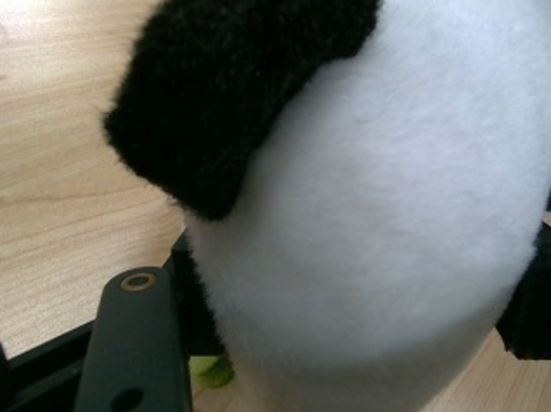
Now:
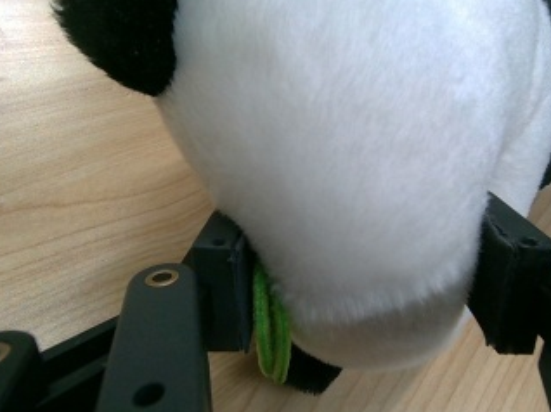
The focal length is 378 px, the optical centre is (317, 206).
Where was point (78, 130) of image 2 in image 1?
[73, 128]
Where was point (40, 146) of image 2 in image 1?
[38, 143]
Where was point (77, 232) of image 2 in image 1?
[69, 224]
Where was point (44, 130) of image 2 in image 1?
[41, 128]
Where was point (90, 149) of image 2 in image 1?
[84, 146]
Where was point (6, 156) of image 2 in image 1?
[7, 152]
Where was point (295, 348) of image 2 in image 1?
hidden
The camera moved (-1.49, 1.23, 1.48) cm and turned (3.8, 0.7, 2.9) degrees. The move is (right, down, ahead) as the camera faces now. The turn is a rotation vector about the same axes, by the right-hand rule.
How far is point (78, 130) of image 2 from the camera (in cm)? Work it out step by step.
In image 1: (73, 128)
Lens distortion: small
Corrected for the turn = (73, 128) rotated by (-3.8, -0.7, -2.9) degrees = (66, 166)
Parallax in y = 166 - 130 = 36 px
Pixels from centre = 166 - 206 = -40 px
Depth = (focal length * move down - pixels from centre * move ahead) / parallax = (378 * 1.23 - (-40) * 1.48) / 36 = (464.94 - (-59.2)) / 36 = 524.14 / 36 = 14.6 cm
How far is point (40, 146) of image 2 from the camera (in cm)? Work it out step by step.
In image 1: (38, 143)
Lens distortion: small
Corrected for the turn = (38, 143) rotated by (-3.8, -0.7, -2.9) degrees = (31, 182)
Parallax in y = 182 - 146 = 36 px
Pixels from centre = 182 - 206 = -24 px
Depth = (focal length * move down - pixels from centre * move ahead) / parallax = (378 * 1.23 - (-24) * 1.48) / 36 = (464.94 - (-35.52)) / 36 = 500.46 / 36 = 13.9 cm
